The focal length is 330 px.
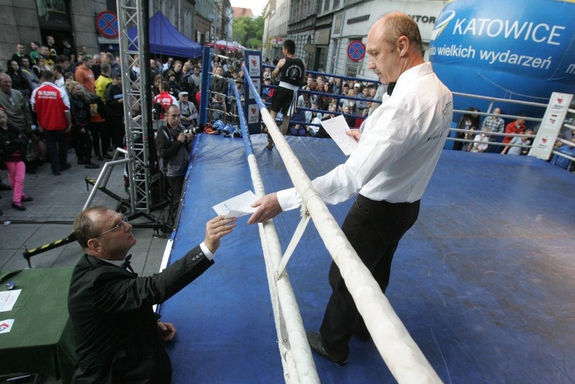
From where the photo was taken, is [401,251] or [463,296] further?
[401,251]

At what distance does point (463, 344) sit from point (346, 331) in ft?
2.93

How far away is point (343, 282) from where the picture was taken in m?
1.61

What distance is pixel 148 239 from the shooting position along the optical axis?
4.88 m

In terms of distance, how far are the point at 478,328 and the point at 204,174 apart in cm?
322

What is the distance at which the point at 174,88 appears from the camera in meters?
10.2

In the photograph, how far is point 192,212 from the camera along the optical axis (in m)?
3.23

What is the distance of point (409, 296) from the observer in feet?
7.72

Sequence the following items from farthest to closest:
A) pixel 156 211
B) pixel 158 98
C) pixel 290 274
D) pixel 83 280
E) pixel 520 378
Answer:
pixel 158 98, pixel 156 211, pixel 290 274, pixel 520 378, pixel 83 280

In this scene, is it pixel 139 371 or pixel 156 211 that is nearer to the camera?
pixel 139 371

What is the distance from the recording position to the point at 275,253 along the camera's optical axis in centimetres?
120

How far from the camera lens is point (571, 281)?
2768 mm

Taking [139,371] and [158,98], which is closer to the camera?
[139,371]

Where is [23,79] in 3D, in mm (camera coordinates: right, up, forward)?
(-5748, 2452, 7191)

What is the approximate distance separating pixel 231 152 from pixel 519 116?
5847mm

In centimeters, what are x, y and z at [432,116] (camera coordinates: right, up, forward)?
(57, 30, 130)

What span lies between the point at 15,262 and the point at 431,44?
980 centimetres

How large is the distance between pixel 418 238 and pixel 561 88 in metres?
6.45

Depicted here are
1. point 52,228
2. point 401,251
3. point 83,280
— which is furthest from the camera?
point 52,228

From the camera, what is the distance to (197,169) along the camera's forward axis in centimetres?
428

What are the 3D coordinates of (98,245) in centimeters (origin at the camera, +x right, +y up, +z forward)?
(-88, -25, 154)

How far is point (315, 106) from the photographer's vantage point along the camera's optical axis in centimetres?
926

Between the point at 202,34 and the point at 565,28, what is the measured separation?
40.9m
